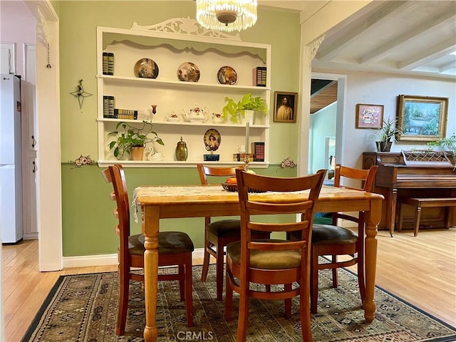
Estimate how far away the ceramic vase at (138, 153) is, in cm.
299.6
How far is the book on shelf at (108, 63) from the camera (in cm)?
292.0
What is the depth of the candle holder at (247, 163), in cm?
208.1
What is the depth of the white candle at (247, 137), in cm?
190.4
